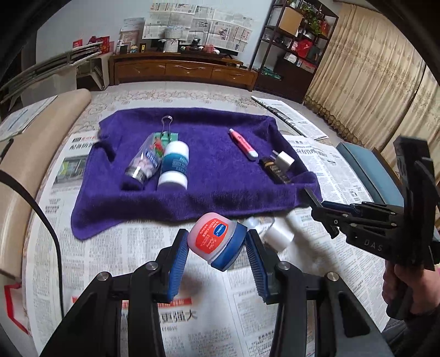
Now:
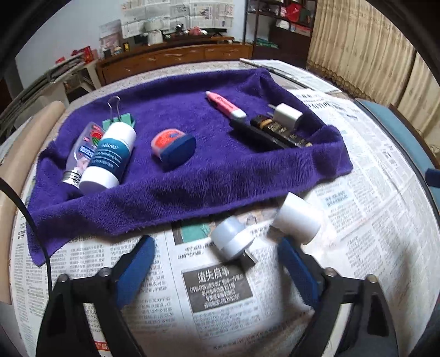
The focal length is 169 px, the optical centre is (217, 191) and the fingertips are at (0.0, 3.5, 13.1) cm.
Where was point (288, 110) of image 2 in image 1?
[286, 157]
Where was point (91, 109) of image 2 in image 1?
[134, 115]
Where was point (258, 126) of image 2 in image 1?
[263, 165]
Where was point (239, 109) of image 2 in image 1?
[254, 150]
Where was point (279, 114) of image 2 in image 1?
[279, 160]
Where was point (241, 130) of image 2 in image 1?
[253, 166]
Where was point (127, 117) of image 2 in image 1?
[175, 136]
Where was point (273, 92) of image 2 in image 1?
[276, 138]
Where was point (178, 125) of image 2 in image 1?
[212, 152]
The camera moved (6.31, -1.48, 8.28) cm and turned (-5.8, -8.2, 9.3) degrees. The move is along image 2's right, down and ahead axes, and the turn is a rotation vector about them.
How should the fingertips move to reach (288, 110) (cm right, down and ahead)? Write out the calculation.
Match in image 1: (286, 157)
Lens distortion: too large to triangulate
Depth by eye ≈ 16.5 cm
Right of the camera ≈ 8.1 cm
Down from the camera ≈ -9.2 cm
Offset = (right, down, depth) - fingertips = (8.1, -9.2, 16.5) - (0.0, 3.5, 13.1) = (8.1, -12.7, 3.4) cm
Between the fingers? no
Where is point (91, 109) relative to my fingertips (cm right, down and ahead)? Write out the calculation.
Match in image 1: (134, 115)
Lens distortion: too large to triangulate
Depth by eye ≈ 19.1 cm
Right of the camera ≈ -20.2 cm
Down from the camera ≈ -13.1 cm
Offset = (right, down, depth) - fingertips = (-20.2, -13.1, 19.1) - (0.0, 3.5, 13.1) = (-20.2, -16.6, 6.0) cm
Between the fingers? no
